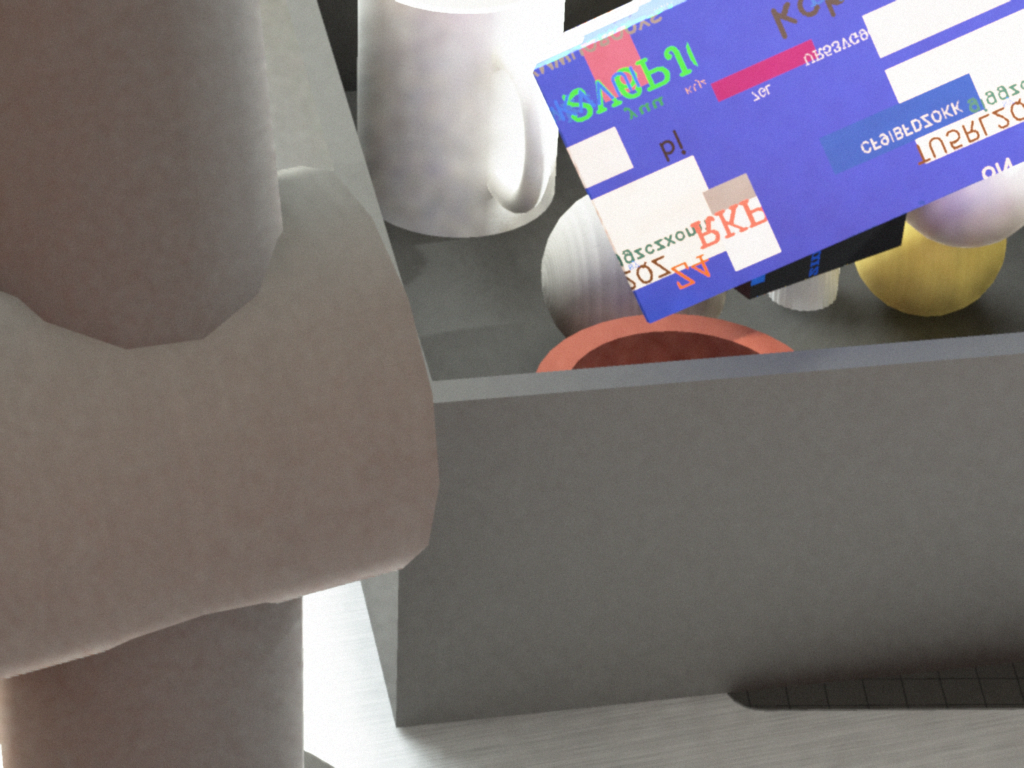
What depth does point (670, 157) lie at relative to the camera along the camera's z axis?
854 mm

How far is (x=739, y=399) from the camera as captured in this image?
0.814m

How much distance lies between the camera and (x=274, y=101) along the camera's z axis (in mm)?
1055

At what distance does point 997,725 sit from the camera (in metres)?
0.872

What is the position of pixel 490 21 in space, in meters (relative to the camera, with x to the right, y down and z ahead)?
(-0.008, -0.133, 1.036)

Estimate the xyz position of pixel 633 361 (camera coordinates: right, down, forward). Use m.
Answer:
(0.041, -0.008, 0.956)

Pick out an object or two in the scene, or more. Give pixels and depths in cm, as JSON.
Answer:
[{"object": "mug", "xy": [456, 112], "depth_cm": 105.6}]

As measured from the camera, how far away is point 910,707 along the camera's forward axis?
87.6cm

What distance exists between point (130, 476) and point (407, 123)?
463 mm

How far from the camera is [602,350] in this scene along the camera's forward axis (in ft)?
3.103

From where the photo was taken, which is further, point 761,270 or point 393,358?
point 761,270

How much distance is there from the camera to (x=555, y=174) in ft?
3.703

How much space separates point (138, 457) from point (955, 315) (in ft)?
1.649

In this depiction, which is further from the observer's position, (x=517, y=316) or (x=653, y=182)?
(x=517, y=316)

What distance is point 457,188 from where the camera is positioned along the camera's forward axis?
3.525ft

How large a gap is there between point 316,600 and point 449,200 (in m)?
0.222

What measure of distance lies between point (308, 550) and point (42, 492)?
0.229ft

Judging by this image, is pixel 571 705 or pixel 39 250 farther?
pixel 571 705
